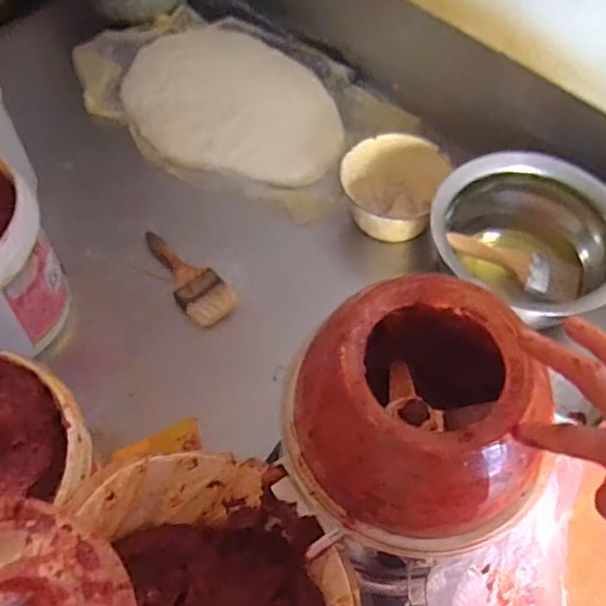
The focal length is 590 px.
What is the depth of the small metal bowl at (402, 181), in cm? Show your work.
Edges: (339, 169), (452, 169)
True size across the line of sight: about 17.2 cm
Apparent size = 452 - 339 = 113 px
Distance = focal length * true size / apparent size = 590 * 17.2 / 113 = 89.8 cm
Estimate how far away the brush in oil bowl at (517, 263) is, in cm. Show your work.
Edges: (446, 234), (579, 290)
True size across the line of sight: about 19.8 cm
Apparent size = sqrt((579 - 446)^2 + (290 - 234)^2) = 144 px
Distance = focal length * true size / apparent size = 590 * 19.8 / 144 = 81.1 cm
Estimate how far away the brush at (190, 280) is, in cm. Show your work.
Edges: (145, 234), (227, 317)
True size across the line of sight: about 17.1 cm
Apparent size = sqrt((227 - 145)^2 + (317 - 234)^2) = 117 px
Distance = focal length * true size / apparent size = 590 * 17.1 / 117 = 86.2 cm
